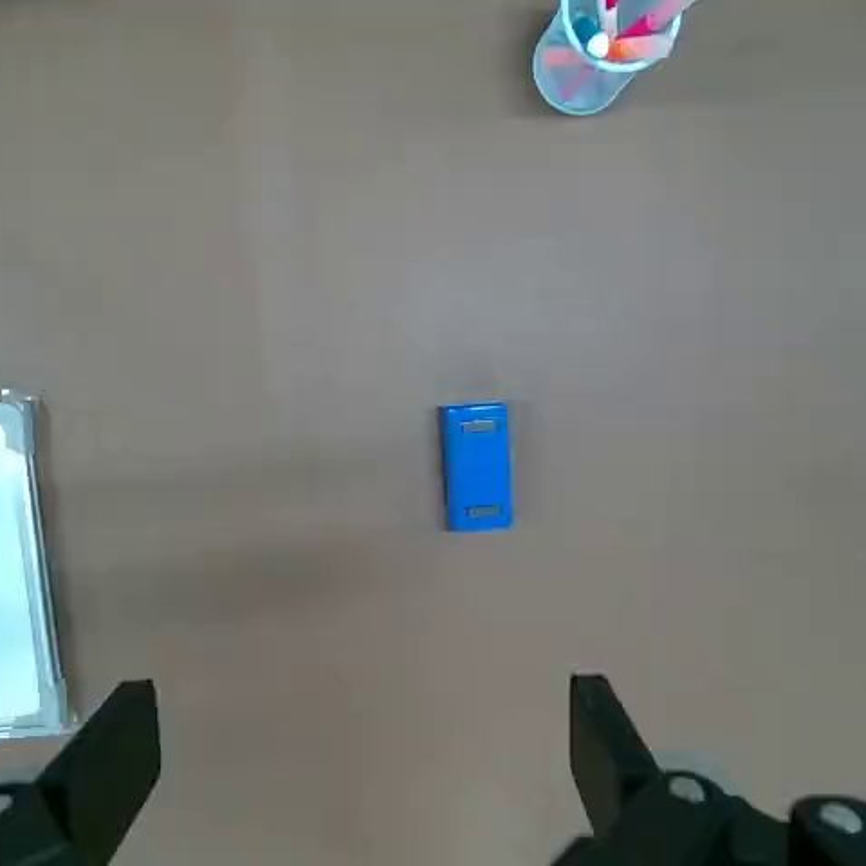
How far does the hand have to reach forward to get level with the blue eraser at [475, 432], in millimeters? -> 435
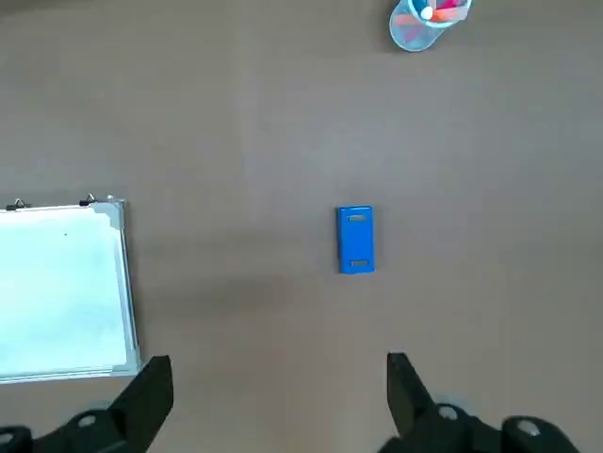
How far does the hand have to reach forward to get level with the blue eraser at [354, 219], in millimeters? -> 426
